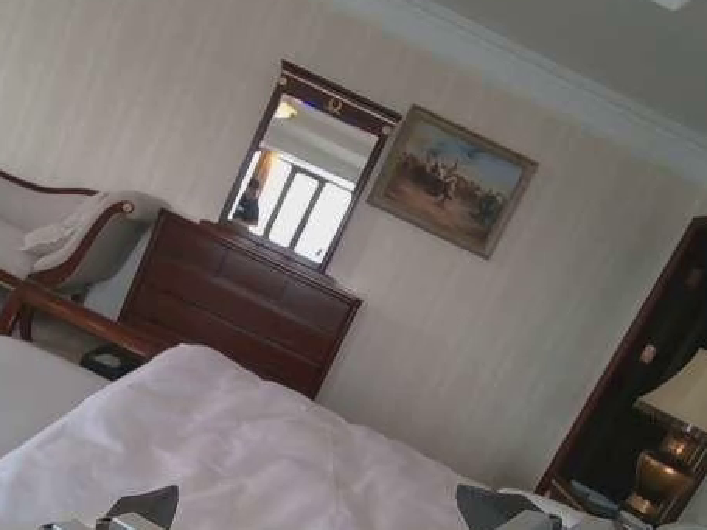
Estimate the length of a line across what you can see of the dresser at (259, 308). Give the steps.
Real size ~ 114.5 cm
Opposite edges: (142, 262), (340, 340)
Size in pixels = sqrt((340 - 142)**2 + (340 - 262)**2) = 213 px
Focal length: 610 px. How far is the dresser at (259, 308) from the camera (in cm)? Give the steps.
Depth = focal length * real size / size in pixels = 610 * 114.5 / 213 = 327.9 cm
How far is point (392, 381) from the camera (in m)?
3.79
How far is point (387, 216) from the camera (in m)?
3.62
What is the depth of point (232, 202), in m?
3.60
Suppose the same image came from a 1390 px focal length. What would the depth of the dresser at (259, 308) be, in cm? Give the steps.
Depth = focal length * real size / size in pixels = 1390 * 114.5 / 213 = 747.2 cm
